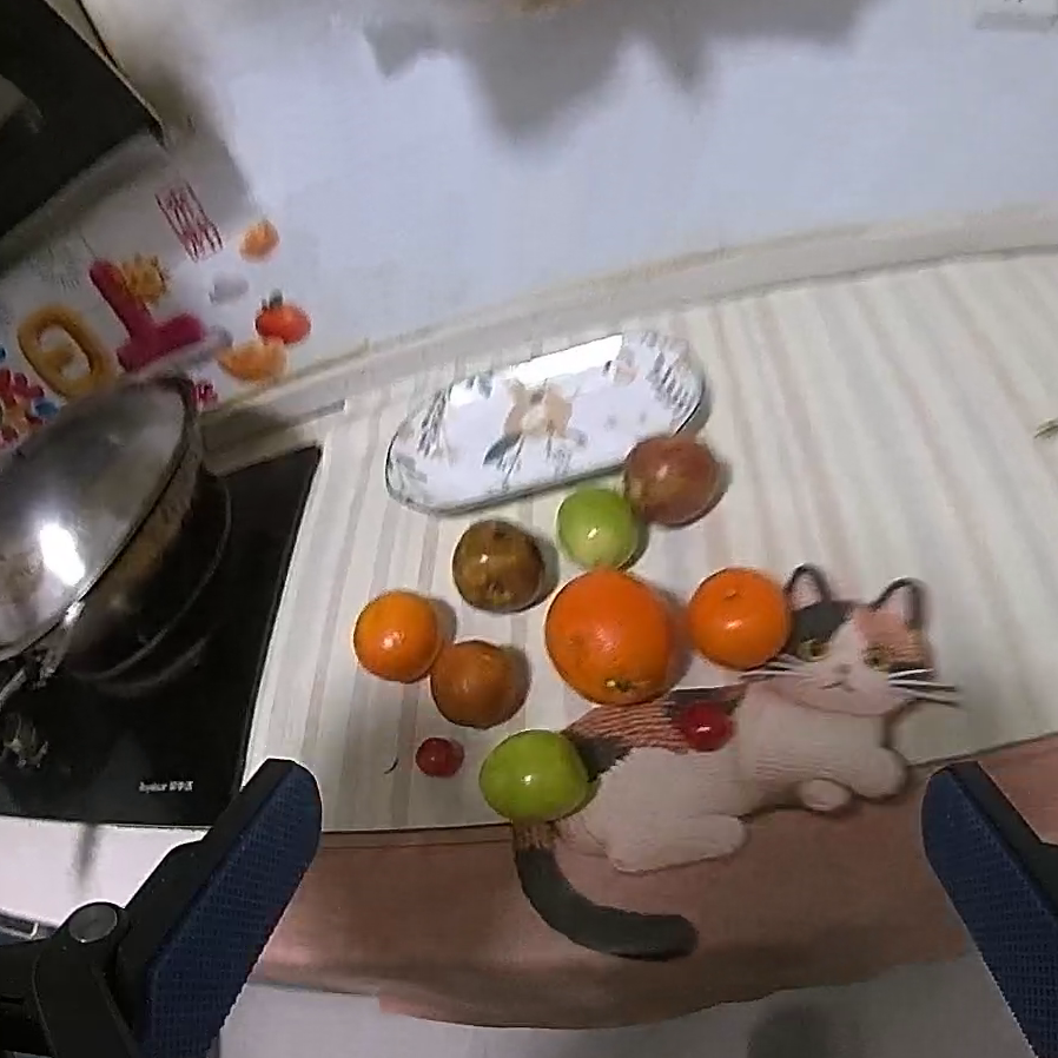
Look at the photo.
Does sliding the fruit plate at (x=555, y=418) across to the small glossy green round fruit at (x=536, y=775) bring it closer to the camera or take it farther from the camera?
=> closer
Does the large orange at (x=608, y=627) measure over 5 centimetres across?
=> Yes.
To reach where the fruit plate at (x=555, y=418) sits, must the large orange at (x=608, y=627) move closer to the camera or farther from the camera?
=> farther
